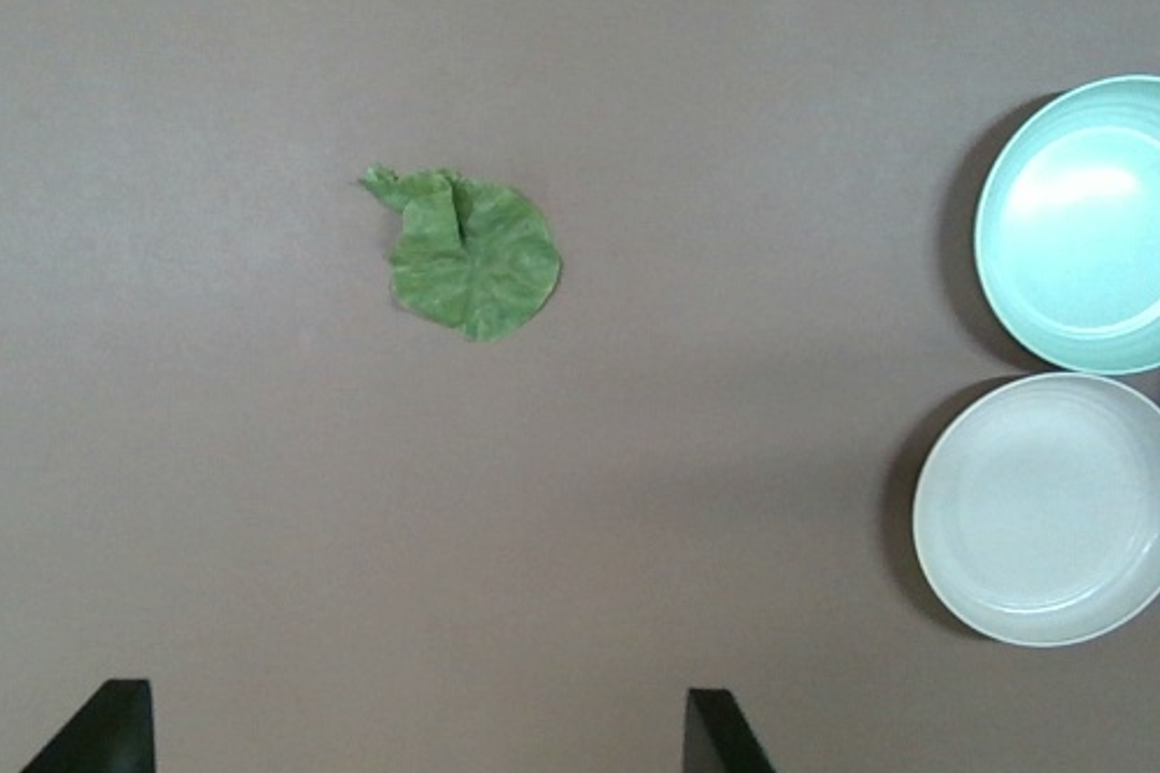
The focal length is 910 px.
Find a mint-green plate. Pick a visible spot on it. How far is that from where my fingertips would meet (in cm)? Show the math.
Where the fingertips would meet: at (421, 733), depth ≈ 16.4 cm
Mint-green plate: at (1093, 243), depth ≈ 62.1 cm
Forward = object depth − fingertip depth = 62.1 − 16.4 = 45.7 cm
Right of the fingertips ≈ 43.7 cm
Down from the fingertips ≈ -16.5 cm
Straight-line distance = √(forward² + right² + down²) = √(45.7² + 43.7² + (-16.5)²) = 65.3 cm
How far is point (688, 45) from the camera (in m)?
0.610
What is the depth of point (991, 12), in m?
0.607
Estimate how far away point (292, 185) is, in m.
0.622
